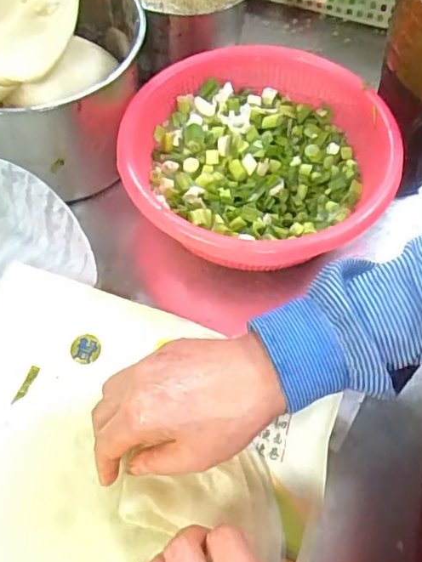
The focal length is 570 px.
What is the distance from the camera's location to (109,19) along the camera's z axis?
0.50 metres

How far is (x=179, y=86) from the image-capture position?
48.9cm

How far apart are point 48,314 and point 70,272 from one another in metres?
0.04

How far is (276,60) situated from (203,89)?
6.5cm

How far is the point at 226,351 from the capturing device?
306 mm

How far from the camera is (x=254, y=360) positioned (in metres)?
0.30

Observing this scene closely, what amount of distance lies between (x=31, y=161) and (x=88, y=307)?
0.397 feet

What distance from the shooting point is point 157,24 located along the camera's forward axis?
49.7 centimetres

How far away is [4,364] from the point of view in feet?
1.35

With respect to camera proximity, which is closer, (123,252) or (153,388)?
(153,388)

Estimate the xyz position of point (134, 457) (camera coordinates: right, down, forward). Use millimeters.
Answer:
(-45, 105, 328)

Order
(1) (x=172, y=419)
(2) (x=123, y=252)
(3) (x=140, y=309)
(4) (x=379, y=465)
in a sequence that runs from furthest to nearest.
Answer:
(2) (x=123, y=252)
(3) (x=140, y=309)
(4) (x=379, y=465)
(1) (x=172, y=419)

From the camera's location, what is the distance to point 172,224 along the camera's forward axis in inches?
15.59

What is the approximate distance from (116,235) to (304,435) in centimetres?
22.9

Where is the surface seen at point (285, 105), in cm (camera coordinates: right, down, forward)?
(6.4, -15.0, 49.8)

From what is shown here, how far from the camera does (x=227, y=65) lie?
0.49m

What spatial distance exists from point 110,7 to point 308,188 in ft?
0.74

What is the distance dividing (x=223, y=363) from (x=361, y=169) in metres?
0.24

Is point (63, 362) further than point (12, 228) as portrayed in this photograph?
No

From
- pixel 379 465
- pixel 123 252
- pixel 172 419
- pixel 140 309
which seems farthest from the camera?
pixel 123 252

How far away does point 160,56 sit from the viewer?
1.758ft

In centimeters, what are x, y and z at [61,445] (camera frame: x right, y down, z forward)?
(-10.1, 11.2, 37.7)

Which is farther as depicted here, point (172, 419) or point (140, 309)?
point (140, 309)
